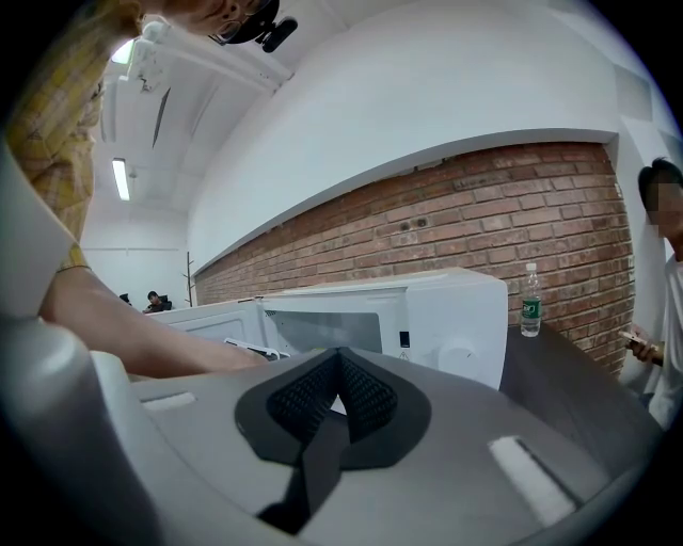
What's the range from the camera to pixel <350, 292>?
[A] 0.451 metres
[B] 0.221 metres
B
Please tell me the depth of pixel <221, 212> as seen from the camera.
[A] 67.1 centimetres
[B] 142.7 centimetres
B
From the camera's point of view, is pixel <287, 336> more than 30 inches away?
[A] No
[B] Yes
A
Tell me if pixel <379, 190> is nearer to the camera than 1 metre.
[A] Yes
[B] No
A
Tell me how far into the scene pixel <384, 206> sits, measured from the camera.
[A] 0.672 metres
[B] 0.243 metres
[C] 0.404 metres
A
